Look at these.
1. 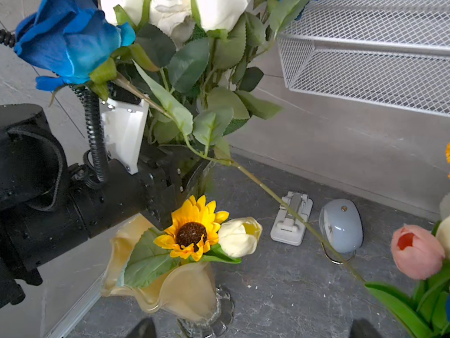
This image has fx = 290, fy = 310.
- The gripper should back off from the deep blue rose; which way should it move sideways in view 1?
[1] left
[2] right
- [2]
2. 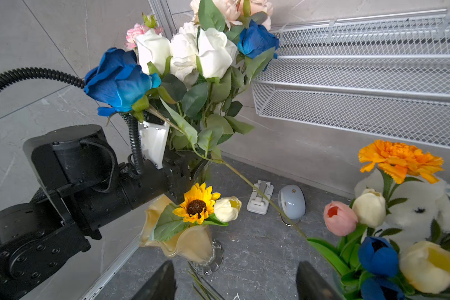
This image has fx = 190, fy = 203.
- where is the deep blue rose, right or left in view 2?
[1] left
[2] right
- [1]
